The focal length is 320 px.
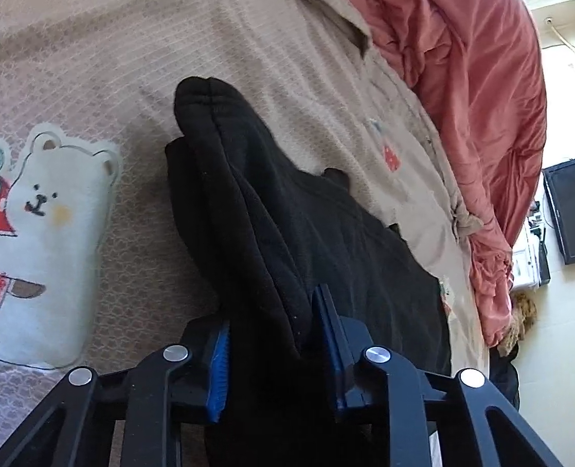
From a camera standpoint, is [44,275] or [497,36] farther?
[497,36]

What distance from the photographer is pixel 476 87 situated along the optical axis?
0.559m

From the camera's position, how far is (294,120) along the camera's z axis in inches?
8.76

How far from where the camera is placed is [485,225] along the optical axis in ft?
2.619

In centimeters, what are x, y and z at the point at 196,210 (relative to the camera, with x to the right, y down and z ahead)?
(-3.3, -0.8, 11.0)

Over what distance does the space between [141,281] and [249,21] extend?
0.661ft

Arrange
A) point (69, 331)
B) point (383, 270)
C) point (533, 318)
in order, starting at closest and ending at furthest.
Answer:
point (69, 331), point (383, 270), point (533, 318)

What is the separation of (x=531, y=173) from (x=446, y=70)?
2.124 feet

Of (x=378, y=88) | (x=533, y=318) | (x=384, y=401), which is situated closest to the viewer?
(x=384, y=401)

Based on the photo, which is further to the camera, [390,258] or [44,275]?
[390,258]

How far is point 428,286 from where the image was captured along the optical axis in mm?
362

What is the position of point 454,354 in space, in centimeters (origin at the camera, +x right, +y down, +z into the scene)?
(31.9, 23.2, 51.3)

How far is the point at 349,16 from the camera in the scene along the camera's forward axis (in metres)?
0.321

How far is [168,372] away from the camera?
70 millimetres

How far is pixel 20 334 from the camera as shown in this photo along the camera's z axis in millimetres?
73

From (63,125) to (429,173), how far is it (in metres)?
0.565

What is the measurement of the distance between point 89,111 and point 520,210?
121.2 cm

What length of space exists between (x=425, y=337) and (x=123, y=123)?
1.085 ft

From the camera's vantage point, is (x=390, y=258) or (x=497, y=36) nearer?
(x=390, y=258)

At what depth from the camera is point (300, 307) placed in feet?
0.342

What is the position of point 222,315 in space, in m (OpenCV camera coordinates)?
(-0.021, 0.027, 0.101)

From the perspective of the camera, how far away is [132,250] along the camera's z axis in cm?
11.5

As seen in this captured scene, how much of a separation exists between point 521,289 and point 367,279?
84.55 inches
